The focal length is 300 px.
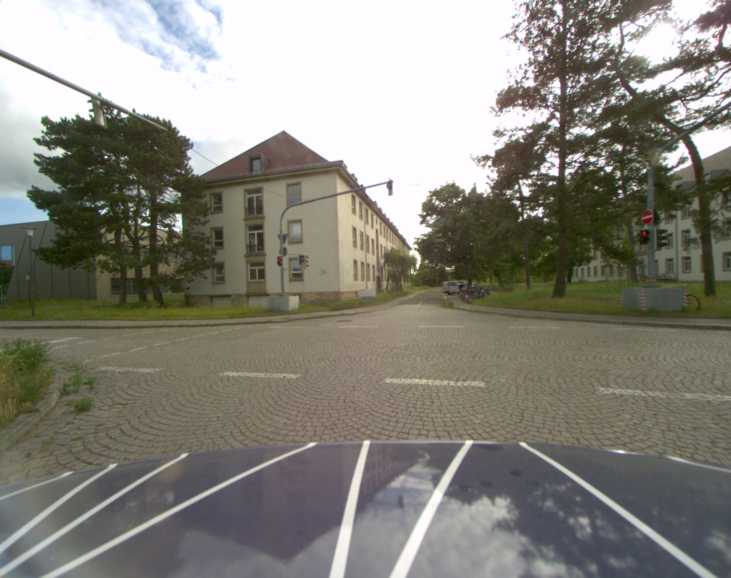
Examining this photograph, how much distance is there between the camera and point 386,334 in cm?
1027

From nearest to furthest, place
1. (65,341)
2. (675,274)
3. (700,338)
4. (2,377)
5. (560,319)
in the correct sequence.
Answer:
(2,377) → (700,338) → (65,341) → (560,319) → (675,274)

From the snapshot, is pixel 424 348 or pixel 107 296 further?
pixel 107 296

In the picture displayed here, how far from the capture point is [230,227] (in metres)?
29.6

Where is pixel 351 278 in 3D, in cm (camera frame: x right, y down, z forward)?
(-141, -109, 3013)

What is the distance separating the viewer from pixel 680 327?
33.4 feet

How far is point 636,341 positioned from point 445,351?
5.24 m

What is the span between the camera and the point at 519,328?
36.2 ft

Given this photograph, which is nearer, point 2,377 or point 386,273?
point 2,377

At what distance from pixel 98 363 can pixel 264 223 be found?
23105mm

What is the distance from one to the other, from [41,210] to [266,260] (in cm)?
1640

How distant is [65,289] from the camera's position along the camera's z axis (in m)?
35.2

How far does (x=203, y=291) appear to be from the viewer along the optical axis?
30592 millimetres

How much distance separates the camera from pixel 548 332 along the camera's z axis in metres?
9.82

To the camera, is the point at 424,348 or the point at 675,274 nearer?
the point at 424,348

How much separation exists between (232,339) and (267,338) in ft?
3.94

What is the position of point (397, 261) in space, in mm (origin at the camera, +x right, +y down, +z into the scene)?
(4669, -4117, 44605)

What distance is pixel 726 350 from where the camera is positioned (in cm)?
666

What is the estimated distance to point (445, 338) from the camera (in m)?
9.24

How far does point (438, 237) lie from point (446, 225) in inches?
107

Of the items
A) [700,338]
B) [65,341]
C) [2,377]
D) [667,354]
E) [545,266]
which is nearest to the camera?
[2,377]

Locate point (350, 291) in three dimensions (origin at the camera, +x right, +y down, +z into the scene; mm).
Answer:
(-1502, 242, 29601)

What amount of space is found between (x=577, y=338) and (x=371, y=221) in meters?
32.8
